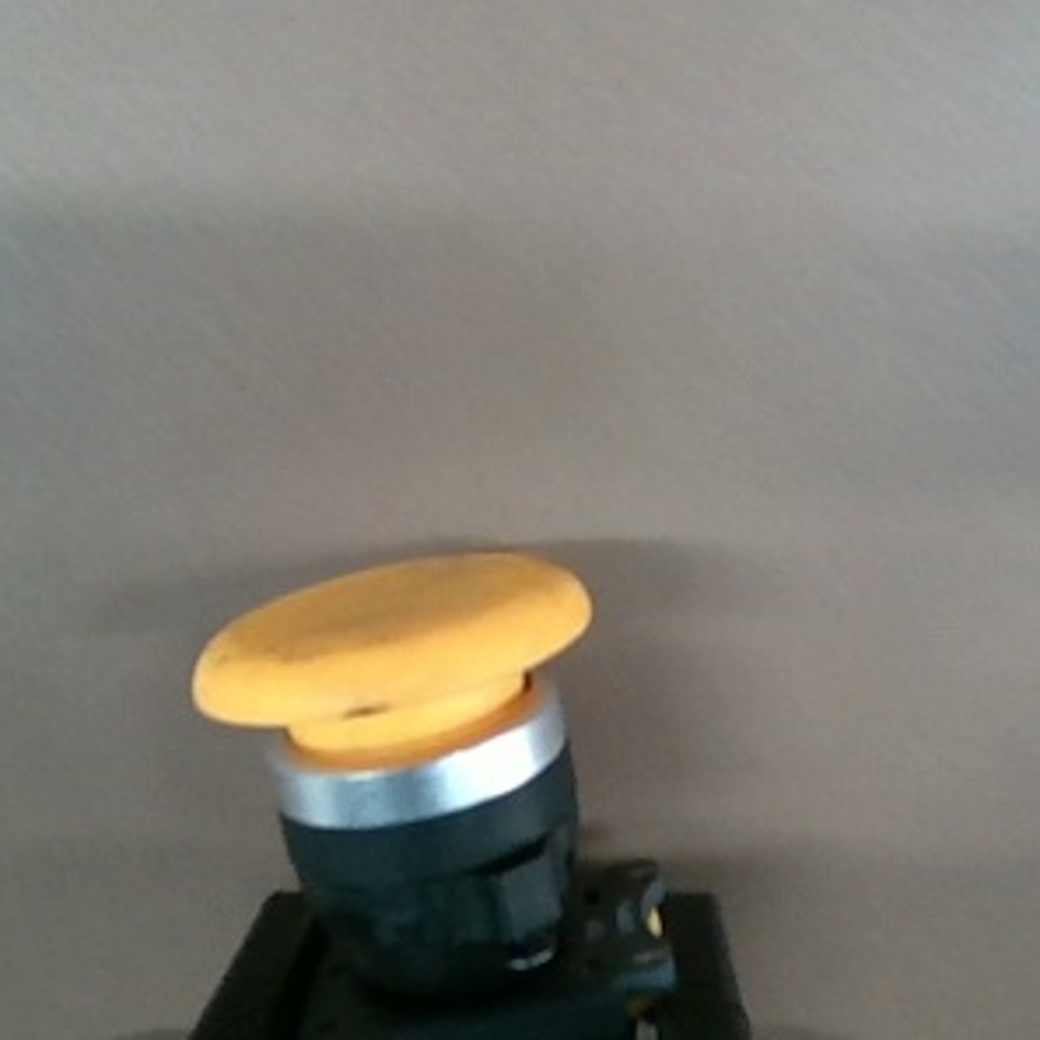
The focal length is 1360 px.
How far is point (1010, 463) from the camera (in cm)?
15.5
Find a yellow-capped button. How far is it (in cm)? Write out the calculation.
Position in the image: (397, 646)
Endpoints: (219, 721), (591, 597)
Apparent size = sqrt((591 - 219)**2 + (721 - 597)**2) = 392 px
Real size ~ 3.6 cm
Distance = focal length * real size / apparent size = 1360 * 3.6 / 392 = 12.5 cm
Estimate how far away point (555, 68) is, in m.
0.148
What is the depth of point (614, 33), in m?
0.147
